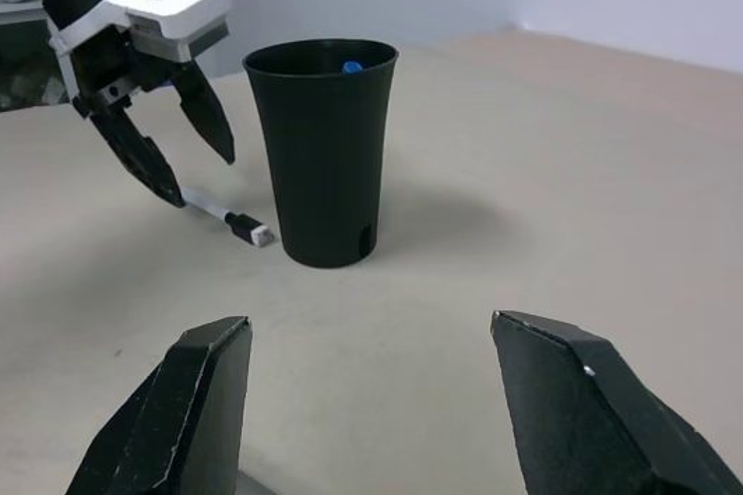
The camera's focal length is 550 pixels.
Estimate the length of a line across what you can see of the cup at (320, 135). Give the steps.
Physical size ≈ 12.2 cm
Edge pixels: (320, 39), (320, 267)
Size in the image = 267 − 39 = 228 px
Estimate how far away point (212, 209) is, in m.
0.365
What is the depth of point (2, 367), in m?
0.258
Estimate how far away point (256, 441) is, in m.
0.215
